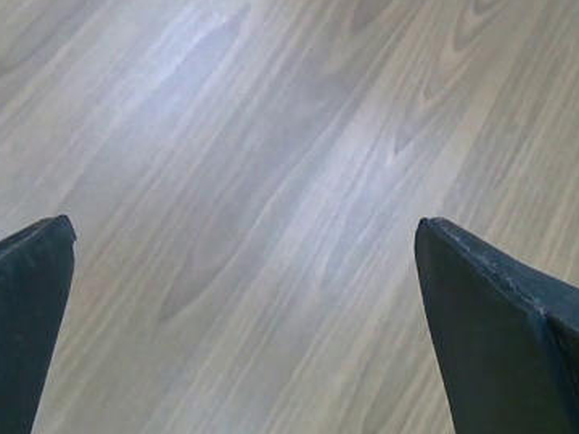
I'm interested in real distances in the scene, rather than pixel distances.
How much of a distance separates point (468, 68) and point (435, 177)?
0.276 ft

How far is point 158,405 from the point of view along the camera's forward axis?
0.336m

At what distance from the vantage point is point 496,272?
0.349 feet

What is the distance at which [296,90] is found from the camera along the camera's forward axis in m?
0.382

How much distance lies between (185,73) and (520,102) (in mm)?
236

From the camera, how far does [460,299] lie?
123 mm

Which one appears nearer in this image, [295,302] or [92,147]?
[92,147]

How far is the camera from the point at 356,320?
0.379 m

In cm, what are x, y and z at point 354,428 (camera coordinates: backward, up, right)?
(-37.2, -12.0, 3.7)

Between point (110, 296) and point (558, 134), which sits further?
point (558, 134)

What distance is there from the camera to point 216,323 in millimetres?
351

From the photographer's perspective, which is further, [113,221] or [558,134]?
[558,134]

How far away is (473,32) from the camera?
43.3 centimetres

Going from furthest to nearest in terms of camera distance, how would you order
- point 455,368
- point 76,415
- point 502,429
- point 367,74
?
point 367,74 → point 76,415 → point 455,368 → point 502,429

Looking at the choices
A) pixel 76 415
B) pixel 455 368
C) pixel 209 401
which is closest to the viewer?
pixel 455 368

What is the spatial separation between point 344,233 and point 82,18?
0.645 ft

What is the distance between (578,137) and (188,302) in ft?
0.993

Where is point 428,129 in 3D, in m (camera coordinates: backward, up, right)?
(-0.411, 0.058, 0.091)

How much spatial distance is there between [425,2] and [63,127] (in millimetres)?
253

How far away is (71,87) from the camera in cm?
33.6

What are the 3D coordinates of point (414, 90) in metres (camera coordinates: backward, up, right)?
(-0.411, 0.083, 0.082)

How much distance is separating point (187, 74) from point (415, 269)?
0.183 m

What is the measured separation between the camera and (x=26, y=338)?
0.123 metres
